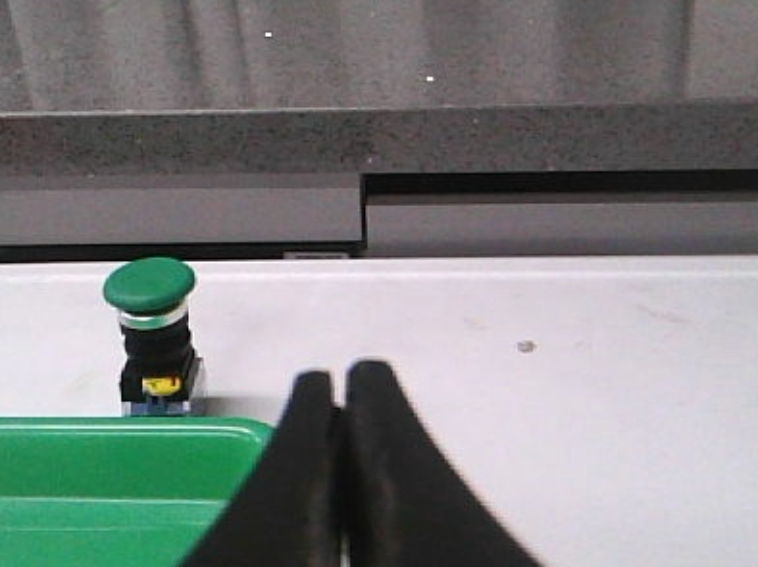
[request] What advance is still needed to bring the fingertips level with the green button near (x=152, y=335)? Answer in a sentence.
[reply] The green button near (x=152, y=335) lies ahead of the gripper tips, along the gripper axis, by 248 millimetres.
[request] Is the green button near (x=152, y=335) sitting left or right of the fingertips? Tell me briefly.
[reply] The green button near (x=152, y=335) lies to the gripper's left.
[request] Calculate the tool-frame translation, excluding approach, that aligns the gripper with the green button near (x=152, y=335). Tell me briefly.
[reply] The gripper should go 80 millimetres left and 128 millimetres down.
